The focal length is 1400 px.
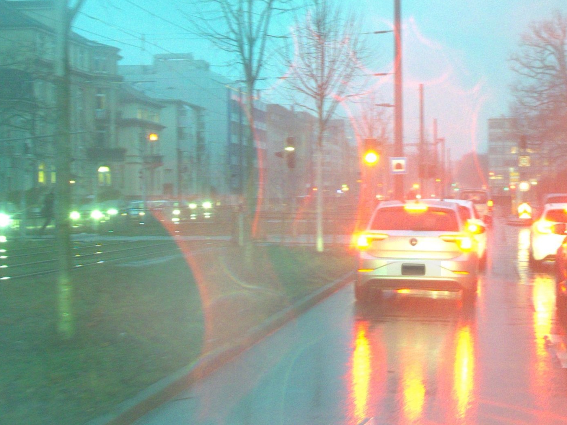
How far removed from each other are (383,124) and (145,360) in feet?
125

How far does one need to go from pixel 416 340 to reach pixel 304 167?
30.3m

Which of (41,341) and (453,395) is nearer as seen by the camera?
(41,341)

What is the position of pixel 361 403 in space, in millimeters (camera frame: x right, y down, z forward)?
(1056, 2563, 18818)

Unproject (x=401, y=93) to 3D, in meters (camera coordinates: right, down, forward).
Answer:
(4.20, -4.19, 49.37)

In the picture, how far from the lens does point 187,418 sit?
9.60 metres

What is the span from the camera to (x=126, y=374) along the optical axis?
11.0m

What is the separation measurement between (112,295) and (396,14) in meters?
31.2

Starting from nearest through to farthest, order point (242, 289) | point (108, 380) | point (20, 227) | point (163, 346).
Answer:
point (108, 380), point (163, 346), point (242, 289), point (20, 227)

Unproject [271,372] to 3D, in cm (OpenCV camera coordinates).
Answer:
(-11, 137, 1208)

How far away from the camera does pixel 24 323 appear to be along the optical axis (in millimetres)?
15694

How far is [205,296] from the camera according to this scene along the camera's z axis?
19846mm

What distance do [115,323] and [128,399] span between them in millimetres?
6004

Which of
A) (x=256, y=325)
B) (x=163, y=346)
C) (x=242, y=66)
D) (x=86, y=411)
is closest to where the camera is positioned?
(x=86, y=411)

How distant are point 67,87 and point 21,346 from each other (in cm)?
248

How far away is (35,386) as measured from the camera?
33.4ft

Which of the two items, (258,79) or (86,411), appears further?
(258,79)

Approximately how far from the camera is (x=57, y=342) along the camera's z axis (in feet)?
41.9

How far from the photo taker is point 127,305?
1809 centimetres

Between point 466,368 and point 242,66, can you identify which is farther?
point 242,66

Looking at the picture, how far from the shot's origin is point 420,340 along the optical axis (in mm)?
18775

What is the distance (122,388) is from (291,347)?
12.6 feet

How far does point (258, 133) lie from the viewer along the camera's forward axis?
22.8 metres
